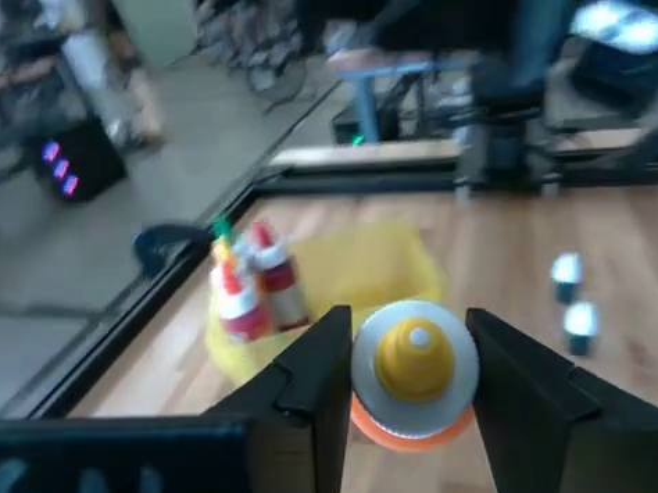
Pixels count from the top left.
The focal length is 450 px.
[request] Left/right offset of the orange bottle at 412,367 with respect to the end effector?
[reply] Left 0.003 m.
